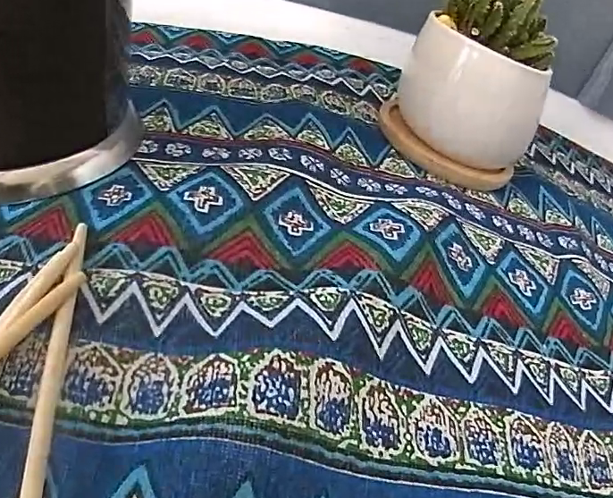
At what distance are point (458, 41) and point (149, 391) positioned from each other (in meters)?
0.219

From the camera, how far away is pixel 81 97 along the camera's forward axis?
0.199 meters

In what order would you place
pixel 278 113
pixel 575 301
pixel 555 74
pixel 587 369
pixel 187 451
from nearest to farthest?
pixel 187 451 → pixel 587 369 → pixel 575 301 → pixel 278 113 → pixel 555 74

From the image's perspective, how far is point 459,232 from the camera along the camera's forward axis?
25.0cm

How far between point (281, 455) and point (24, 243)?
0.116 metres

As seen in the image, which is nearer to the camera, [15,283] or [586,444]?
[15,283]

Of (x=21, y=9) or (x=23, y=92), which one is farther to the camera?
(x=23, y=92)

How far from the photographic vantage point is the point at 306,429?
0.493ft

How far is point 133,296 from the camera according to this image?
0.170 meters

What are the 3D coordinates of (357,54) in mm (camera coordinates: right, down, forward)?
(55, -180, 486)

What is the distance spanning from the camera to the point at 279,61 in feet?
1.177

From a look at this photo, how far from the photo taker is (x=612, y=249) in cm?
30.8

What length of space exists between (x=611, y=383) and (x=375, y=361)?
0.119 metres

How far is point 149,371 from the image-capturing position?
151mm

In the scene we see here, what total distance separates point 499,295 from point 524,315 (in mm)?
14

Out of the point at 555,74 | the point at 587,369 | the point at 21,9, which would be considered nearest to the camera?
the point at 21,9

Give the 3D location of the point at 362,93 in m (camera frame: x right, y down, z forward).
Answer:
(0.040, -0.100, 0.345)

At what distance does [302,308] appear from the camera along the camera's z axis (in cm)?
18.6

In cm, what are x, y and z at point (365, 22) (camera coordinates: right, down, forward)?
(6.4, -20.6, 47.0)

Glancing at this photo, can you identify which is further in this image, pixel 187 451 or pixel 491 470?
pixel 491 470

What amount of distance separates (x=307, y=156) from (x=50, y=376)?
164mm

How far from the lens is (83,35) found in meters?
0.184

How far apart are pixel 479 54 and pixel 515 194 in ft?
0.295
